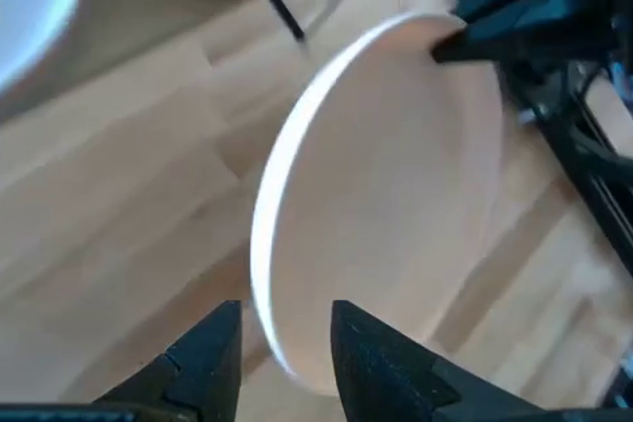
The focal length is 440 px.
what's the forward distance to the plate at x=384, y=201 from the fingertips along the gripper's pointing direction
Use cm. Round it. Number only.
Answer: 12
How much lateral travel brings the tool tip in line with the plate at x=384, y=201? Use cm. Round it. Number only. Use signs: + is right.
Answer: 6
